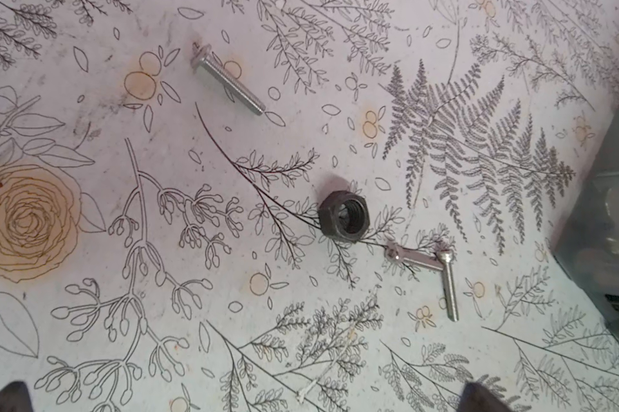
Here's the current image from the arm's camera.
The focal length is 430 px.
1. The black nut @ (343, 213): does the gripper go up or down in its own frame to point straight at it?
Down.
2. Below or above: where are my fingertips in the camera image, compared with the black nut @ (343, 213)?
Below.
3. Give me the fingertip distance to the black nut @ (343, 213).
Approximately 11.9 cm.
